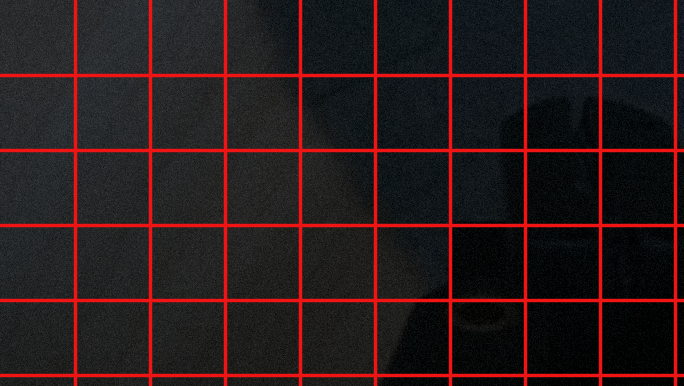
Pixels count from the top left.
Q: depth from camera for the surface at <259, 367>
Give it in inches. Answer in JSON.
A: {"answer_in": 6.2}
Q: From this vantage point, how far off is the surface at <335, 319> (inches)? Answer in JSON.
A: {"answer_in": 6.2}
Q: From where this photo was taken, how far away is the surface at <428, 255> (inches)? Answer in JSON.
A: {"answer_in": 6.2}
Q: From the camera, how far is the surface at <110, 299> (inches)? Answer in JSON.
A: {"answer_in": 6.3}
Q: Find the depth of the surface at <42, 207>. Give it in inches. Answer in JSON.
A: {"answer_in": 6.4}
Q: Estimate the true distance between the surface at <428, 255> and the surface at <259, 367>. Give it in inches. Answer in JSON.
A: {"answer_in": 1.4}
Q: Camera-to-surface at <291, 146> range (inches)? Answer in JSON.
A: {"answer_in": 6.4}
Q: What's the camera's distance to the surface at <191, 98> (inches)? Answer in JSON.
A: {"answer_in": 6.5}
